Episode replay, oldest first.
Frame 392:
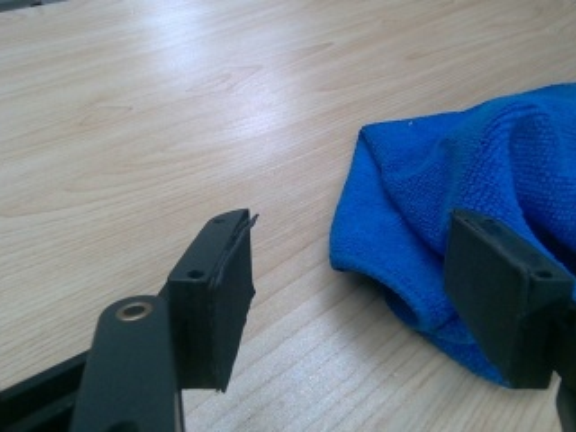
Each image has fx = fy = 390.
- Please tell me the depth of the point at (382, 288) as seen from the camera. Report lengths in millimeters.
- The picture puts the point at (382, 288) at a depth of 170 millimetres.
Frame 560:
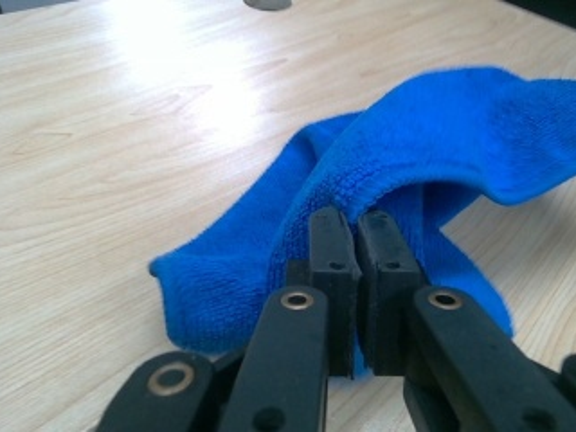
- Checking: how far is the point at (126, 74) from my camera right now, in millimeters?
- The distance from the camera to the point at (126, 74) is 289 millimetres.
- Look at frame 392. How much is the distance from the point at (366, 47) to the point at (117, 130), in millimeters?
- Going straight from the point at (366, 47) to the point at (117, 130) covers 207 millimetres.
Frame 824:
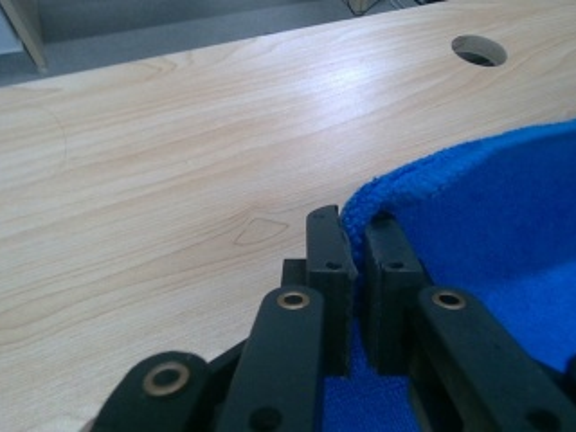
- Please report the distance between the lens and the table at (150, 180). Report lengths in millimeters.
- The estimated depth of the table at (150, 180) from the camera is 237 millimetres.
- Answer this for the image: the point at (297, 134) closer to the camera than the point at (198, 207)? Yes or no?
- no
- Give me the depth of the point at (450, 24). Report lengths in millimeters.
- Relative to the camera, the point at (450, 24) sits at a depth of 359 millimetres.
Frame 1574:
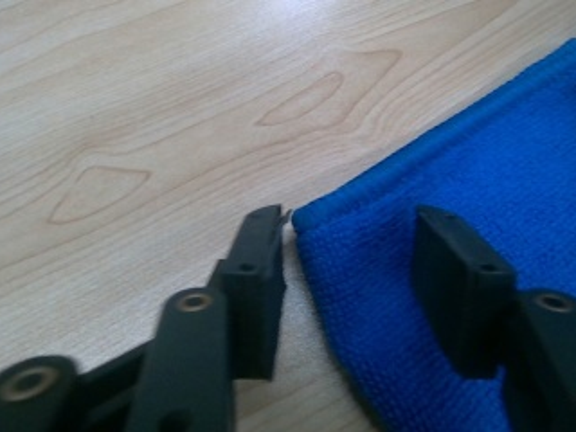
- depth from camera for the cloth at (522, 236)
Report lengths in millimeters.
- The cloth at (522, 236) sits 97 millimetres from the camera.
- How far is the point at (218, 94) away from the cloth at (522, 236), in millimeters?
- From the point at (218, 94) to the cloth at (522, 236) it is 103 millimetres.
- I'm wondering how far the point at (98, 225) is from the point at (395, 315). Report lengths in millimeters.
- In the real scene, the point at (395, 315) and the point at (98, 225) are separated by 87 millimetres, point to point.
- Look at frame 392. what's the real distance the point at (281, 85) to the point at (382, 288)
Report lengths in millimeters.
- Taking depth into account, the point at (281, 85) and the point at (382, 288) are 170 millimetres apart.
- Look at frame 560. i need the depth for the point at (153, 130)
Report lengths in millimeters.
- The point at (153, 130) lies at roughly 250 millimetres from the camera.
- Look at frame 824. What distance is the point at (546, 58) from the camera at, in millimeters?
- Looking through the camera, the point at (546, 58) is about 331 millimetres away.
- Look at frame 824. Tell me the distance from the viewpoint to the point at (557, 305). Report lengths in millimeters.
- The camera sees the point at (557, 305) at a depth of 193 millimetres.
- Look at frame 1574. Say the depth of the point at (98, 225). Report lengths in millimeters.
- By my estimate, the point at (98, 225) is 116 millimetres from the camera.
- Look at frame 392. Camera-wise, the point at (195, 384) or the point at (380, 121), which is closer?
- Of the point at (195, 384) and the point at (380, 121), the camera is closer to the point at (195, 384).
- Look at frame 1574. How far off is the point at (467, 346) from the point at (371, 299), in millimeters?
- In the real scene, the point at (371, 299) and the point at (467, 346) are separated by 25 millimetres, point to point.
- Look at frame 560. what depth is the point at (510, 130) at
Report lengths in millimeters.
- Measured from the camera, the point at (510, 130) is 180 millimetres away.
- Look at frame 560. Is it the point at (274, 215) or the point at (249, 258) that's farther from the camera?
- Of the point at (274, 215) and the point at (249, 258), the more remote from the camera is the point at (274, 215).
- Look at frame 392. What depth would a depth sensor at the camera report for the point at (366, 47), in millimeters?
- The point at (366, 47) lies at roughly 320 millimetres from the camera.
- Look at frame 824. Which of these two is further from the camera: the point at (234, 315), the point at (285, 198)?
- Of the pair the point at (234, 315) and the point at (285, 198), the one farther out is the point at (285, 198).
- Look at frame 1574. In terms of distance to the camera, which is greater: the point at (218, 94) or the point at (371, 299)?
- Depth comparison of the point at (218, 94) and the point at (371, 299): the farther is the point at (218, 94).
